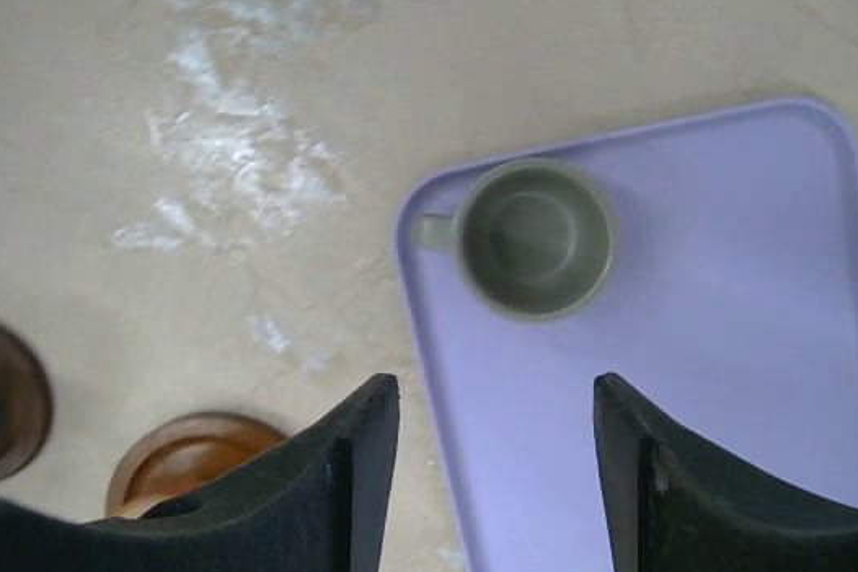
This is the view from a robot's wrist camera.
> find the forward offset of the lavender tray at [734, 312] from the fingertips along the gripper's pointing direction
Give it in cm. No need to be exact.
12 cm
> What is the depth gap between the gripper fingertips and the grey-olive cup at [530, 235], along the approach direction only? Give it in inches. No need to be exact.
5 in
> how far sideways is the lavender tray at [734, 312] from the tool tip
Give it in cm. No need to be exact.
right: 12 cm
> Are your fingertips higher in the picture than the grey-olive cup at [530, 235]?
no
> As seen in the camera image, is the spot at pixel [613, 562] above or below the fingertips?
below
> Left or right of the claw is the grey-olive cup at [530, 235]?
right
